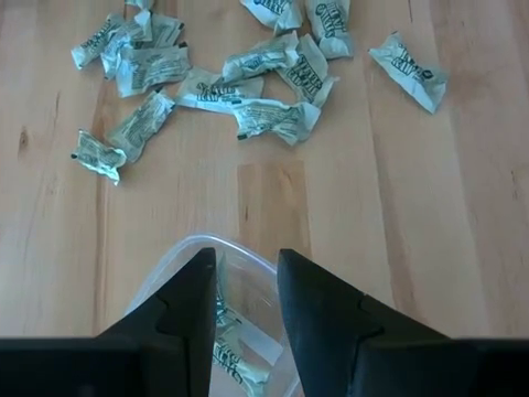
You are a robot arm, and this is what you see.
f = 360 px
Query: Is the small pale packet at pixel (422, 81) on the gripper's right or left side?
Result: I'd say right.
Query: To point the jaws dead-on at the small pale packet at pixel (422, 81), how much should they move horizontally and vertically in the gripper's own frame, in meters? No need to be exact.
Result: The gripper should go 0.12 meters right and 0.05 meters up.
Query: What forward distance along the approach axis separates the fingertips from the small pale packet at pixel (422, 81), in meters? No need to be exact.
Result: Something like 0.13 meters.
